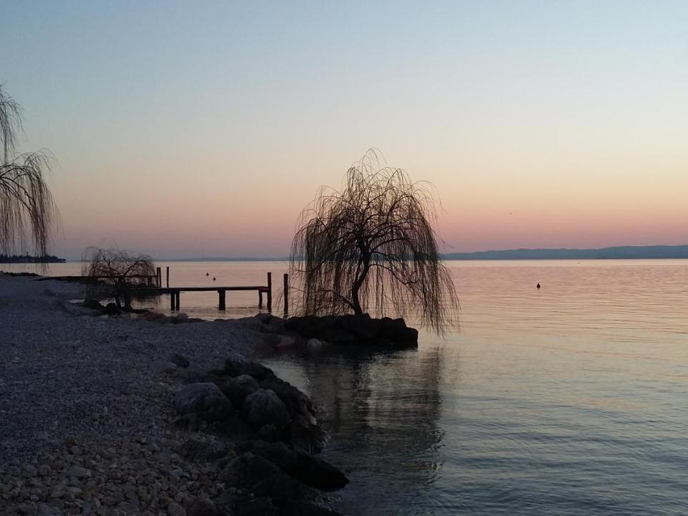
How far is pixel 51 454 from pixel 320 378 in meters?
9.68

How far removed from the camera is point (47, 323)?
18678 millimetres

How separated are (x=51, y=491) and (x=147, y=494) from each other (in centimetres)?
91

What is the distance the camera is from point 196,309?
38.9 m

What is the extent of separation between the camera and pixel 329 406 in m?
12.9

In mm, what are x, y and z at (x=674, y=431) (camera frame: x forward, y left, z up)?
(10780, -5616, -2940)

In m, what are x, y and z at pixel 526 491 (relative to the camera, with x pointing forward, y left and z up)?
(8.15, -2.33, -2.98)

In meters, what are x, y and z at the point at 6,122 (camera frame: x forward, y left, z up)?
(21.43, 11.08, 4.46)

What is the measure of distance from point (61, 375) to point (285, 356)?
9879 millimetres

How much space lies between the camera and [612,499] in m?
7.85

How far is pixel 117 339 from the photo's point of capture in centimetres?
1669

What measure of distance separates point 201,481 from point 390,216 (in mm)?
15608

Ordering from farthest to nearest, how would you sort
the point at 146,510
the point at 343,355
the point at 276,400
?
1. the point at 343,355
2. the point at 276,400
3. the point at 146,510

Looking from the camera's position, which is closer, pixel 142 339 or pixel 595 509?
pixel 595 509

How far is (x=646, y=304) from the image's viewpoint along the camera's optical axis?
37119 mm

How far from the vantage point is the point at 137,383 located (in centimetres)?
1068

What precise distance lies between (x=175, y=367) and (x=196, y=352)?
12.6 ft

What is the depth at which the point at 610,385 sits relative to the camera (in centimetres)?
1462

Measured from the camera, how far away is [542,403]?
42.5 ft

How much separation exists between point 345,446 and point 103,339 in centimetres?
869

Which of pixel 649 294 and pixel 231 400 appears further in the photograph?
pixel 649 294

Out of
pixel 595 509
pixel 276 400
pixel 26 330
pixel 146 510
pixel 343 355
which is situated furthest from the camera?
pixel 343 355

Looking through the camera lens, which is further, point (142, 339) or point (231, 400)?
point (142, 339)
